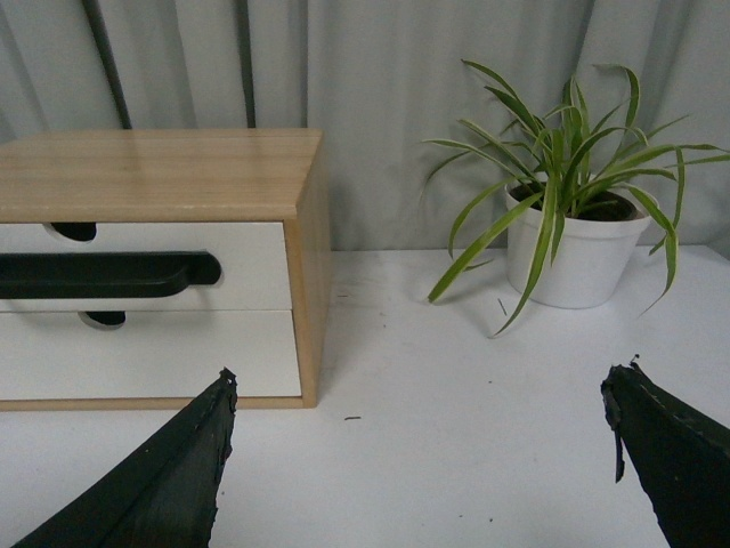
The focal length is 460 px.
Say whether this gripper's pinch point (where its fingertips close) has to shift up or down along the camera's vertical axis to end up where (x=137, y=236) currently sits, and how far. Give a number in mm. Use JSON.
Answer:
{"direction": "up", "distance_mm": 55}

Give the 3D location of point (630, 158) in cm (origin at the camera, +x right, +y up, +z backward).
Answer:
(34.1, 15.6, -58.0)

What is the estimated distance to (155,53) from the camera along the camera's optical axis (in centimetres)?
55.1

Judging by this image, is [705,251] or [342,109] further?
[705,251]

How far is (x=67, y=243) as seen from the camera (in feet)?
1.148

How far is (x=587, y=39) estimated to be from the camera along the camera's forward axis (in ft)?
1.794

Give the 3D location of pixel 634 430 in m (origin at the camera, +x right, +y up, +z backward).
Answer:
(0.055, -0.031, -0.091)

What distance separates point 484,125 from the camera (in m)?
0.613

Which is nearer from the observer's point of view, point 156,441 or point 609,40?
point 156,441

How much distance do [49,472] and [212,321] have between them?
0.630ft

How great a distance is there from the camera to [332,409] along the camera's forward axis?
17.46 inches

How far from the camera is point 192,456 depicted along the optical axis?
3.13 inches

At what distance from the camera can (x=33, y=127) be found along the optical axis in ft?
1.955

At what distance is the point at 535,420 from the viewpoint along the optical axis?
42.8 centimetres

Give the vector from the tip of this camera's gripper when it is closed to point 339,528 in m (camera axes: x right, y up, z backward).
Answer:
(-0.027, -0.166, -0.241)

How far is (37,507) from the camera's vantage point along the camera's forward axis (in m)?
0.359

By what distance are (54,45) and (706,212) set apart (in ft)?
3.026

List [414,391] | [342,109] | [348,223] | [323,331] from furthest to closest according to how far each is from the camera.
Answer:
[348,223]
[342,109]
[323,331]
[414,391]

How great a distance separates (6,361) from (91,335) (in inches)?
3.55

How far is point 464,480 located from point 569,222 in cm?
30.4

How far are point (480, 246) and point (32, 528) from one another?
48.6cm

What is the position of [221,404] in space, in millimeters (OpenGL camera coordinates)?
(-29, -25, -92)

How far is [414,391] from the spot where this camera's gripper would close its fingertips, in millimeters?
377

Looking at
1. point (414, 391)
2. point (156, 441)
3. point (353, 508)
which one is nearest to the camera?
point (156, 441)

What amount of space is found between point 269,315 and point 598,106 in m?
0.505

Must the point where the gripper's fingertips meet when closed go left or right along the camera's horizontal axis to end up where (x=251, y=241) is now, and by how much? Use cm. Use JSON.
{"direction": "left", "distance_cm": 9.4}

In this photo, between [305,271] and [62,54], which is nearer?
[305,271]
